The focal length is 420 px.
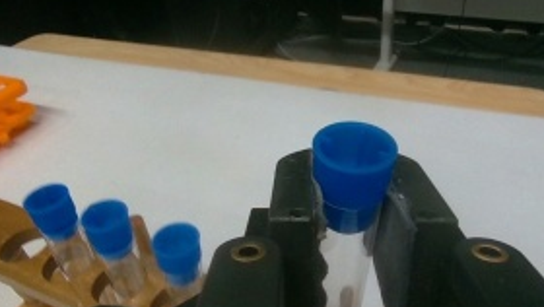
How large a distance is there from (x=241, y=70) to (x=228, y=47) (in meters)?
1.263

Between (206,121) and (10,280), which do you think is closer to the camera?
(10,280)

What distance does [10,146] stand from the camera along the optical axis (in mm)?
441

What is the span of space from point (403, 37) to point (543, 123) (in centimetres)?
180.3

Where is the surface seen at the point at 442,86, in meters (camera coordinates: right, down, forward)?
(0.201, -0.079, 0.487)

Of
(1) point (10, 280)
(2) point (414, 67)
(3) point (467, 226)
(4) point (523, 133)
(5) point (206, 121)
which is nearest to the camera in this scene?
(1) point (10, 280)

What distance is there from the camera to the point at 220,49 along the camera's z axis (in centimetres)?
176.6

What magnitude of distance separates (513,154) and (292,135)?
19.7 cm

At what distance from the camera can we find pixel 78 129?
0.456 m

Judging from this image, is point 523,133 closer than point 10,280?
No

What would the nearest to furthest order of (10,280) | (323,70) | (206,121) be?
(10,280)
(206,121)
(323,70)

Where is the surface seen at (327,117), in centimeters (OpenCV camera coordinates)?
(5.6, -3.6, 42.4)

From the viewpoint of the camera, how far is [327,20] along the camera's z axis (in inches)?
75.49

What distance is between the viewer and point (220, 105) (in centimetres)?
46.3

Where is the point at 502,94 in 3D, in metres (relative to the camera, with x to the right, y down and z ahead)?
(0.261, -0.067, 0.462)

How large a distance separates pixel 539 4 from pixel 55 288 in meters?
1.782

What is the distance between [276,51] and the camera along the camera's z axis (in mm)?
2093

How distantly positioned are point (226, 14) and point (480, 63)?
1.106 m

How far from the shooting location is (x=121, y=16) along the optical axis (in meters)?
1.762

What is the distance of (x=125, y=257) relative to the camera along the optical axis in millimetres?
164

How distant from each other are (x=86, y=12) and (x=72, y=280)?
1713mm

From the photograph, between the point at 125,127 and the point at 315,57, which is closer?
the point at 125,127

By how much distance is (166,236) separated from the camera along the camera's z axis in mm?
151
